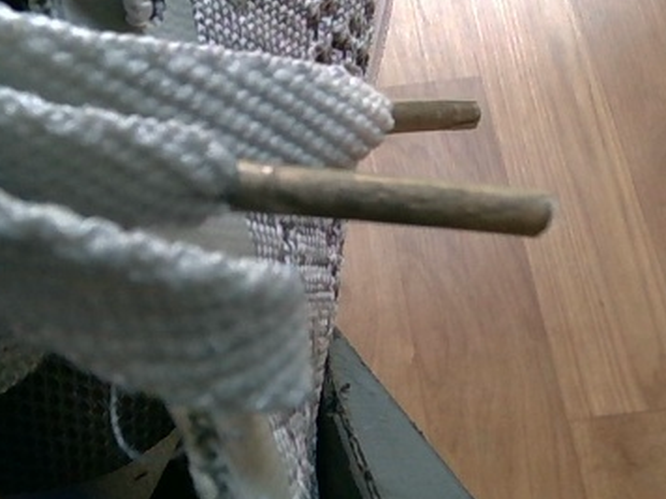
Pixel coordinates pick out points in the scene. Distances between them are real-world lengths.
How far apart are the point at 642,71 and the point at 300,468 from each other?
71.9 centimetres

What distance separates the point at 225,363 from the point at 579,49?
2.355ft

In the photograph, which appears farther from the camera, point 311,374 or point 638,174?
point 638,174

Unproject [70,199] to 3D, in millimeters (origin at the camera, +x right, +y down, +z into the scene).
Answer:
(-25, -5, 69)

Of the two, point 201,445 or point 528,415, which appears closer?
point 201,445

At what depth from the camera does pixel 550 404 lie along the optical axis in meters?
0.609

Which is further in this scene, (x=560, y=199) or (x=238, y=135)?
(x=560, y=199)

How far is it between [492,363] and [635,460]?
0.388ft

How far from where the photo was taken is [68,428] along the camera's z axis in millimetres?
84

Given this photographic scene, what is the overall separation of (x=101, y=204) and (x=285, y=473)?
30 millimetres

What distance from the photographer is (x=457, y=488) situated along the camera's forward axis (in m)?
0.071

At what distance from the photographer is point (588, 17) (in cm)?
72.5

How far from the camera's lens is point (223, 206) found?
2.80 inches

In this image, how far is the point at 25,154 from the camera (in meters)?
0.067

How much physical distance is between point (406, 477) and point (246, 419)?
0.016 meters

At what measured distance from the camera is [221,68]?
6.8 centimetres

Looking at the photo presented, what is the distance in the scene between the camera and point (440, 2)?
0.727 metres

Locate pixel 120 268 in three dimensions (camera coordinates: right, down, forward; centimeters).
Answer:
(-1.8, 0.2, 6.3)

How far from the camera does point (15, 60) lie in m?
0.066

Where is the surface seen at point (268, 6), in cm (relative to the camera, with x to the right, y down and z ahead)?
(-0.7, -2.8, 8.5)
